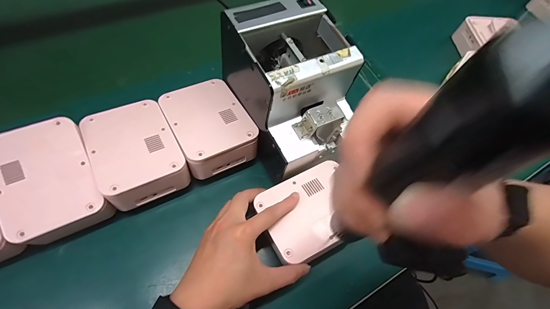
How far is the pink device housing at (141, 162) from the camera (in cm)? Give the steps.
Endpoints: (115, 108), (153, 200)
Real size: about 12.9 cm
Apparent size = sqrt((153 - 115)^2 + (200 - 108)^2) = 100 px
Focal length: about 270 px
Depth = focal length * real size / apparent size = 270 * 12.9 / 100 = 34.8 cm
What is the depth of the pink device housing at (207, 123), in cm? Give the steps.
Endpoints: (193, 84), (232, 167)
Real size: about 12.7 cm
Apparent size = sqrt((232 - 193)^2 + (167 - 84)^2) = 92 px
Depth = focal length * real size / apparent size = 270 * 12.7 / 92 = 37.3 cm
